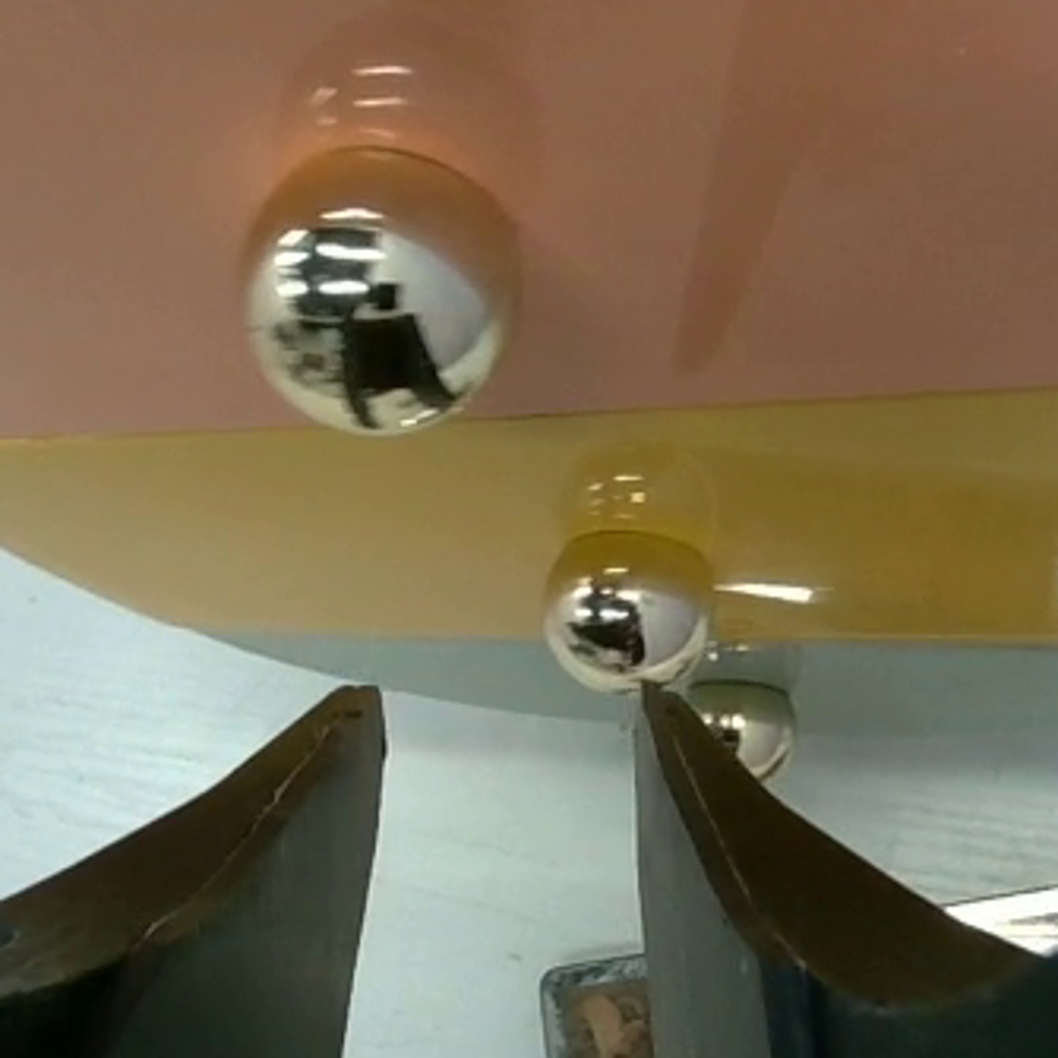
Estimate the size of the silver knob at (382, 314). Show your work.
Real size ≈ 2.2 cm
Opposite edges: (382, 150), (382, 434)
Apparent size = 434 − 150 = 284 px
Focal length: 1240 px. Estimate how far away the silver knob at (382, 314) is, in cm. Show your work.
Distance = focal length × real size / apparent size = 1240 × 2.2 / 284 = 9.6 cm
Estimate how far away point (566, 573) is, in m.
0.16
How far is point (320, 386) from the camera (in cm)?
10.0
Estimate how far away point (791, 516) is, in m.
0.15
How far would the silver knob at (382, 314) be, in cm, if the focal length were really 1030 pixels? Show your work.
Distance = focal length × real size / apparent size = 1030 × 2.2 / 284 = 8.0 cm
